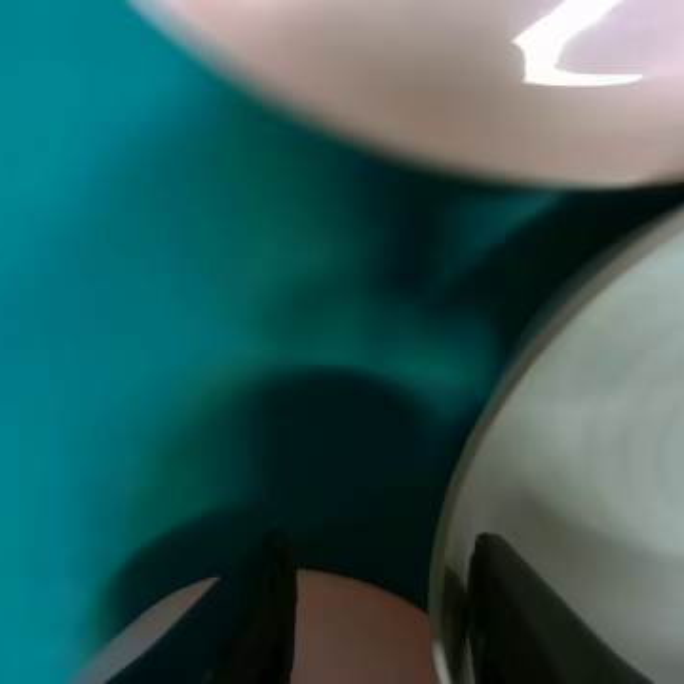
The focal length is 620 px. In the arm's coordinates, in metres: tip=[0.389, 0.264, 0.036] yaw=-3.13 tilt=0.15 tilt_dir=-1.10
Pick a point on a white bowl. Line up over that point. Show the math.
White bowl: at (532, 92)
Where the gripper would land: (389, 455)
Offset right in the image ≈ 0.024 m
Offset up in the image ≈ 0.071 m
Image right, in the arm's axes = (cos(yaw), sin(yaw)) = (cos(-3.13), sin(-3.13)) = (-1.000, -0.012)
Image up, in the arm's axes = (-sin(yaw), cos(yaw)) = (0.012, -1.000)
Move = offset right * image right + offset up * image up = 0.024 * (-1.000, -0.012) + 0.071 * (0.012, -1.000) = (-0.023, -0.071) m
New position = tip + move = (0.389, 0.264) + (-0.023, -0.071) = (0.366, 0.193) m
Length of the move = sqrt((-0.023)^2 + (-0.071)^2) = 0.075 m
Lined up to begin with (within 0.02 m)? 0.075 >= 0.02, so no
